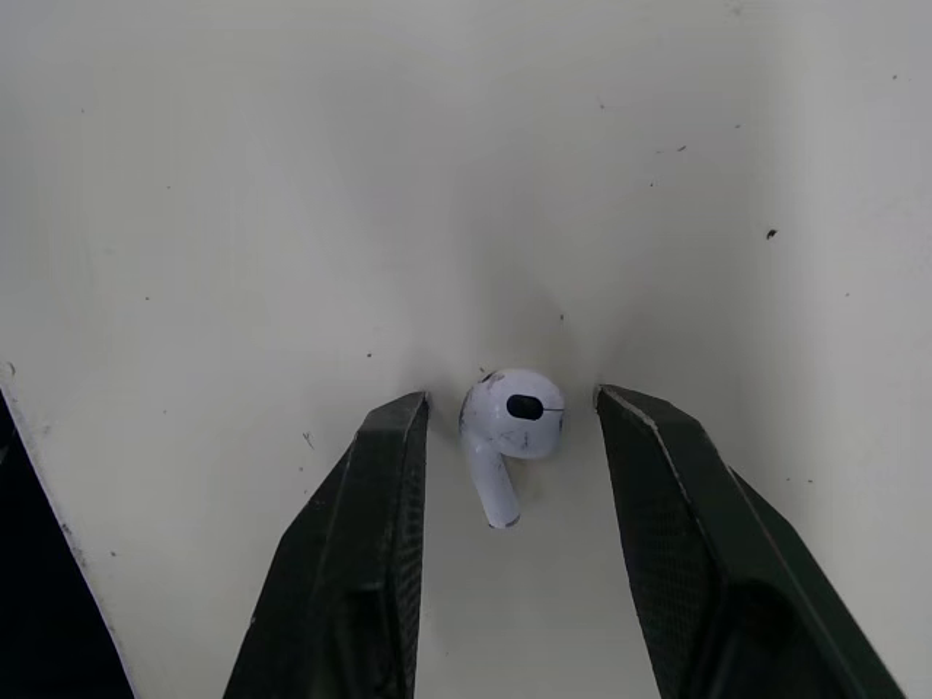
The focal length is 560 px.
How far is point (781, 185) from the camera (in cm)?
9.5
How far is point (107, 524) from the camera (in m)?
0.114
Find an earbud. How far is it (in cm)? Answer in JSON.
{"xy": [510, 431], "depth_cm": 9.9}
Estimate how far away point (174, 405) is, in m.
0.107
